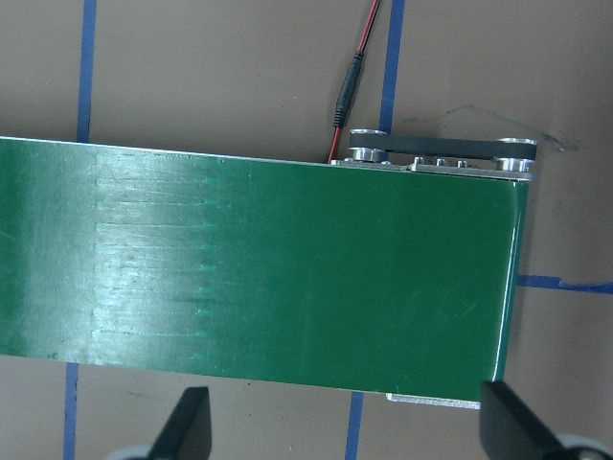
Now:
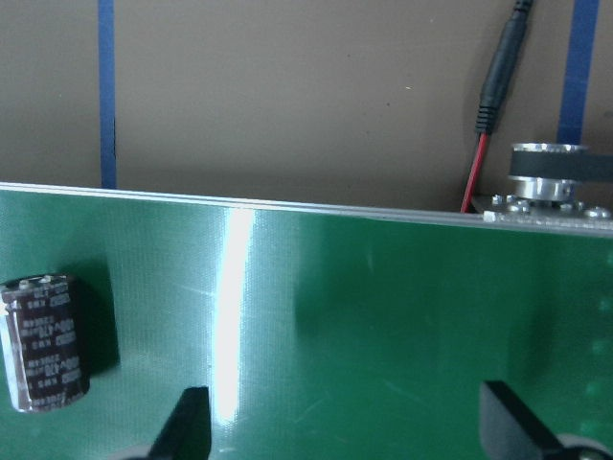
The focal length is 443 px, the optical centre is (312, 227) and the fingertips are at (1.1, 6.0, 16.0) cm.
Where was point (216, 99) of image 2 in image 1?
[168, 95]
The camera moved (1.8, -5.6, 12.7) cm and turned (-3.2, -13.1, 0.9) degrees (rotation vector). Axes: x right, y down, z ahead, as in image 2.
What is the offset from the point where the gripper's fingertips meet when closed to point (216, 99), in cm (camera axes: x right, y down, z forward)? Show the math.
In image 1: (168, 95)
Lens distortion: small
Corrected for the turn = (168, 95) rotated by (3.2, 13.1, -0.9) degrees = (270, 76)
Disparity in x = 270 − 216 = 54 px
Pixels from centre = 270 − 312 = -42 px
Depth = (focal length × move right − pixels from centre × move ahead) / disparity = (443 × 1.8 − (-42) × 12.7) / 54 = (797.4 − (-533.4)) / 54 = 1330.8 / 54 = 24.6 cm
Right of the camera = (x − centre x) × depth / focal length = (216 − 312) × 24.6 / 443 = -5.3 cm
Down from the camera = (y − centre y) × depth / focal length = (99 − 227) × 24.6 / 443 = -7.1 cm
From the fingertips = (right, down, depth) − fingertips = (-5.3, -7.1, 24.6) − (1.1, 6.0, 16.0) = (-6.4, -13.1, 8.6) cm
Between the fingers? no
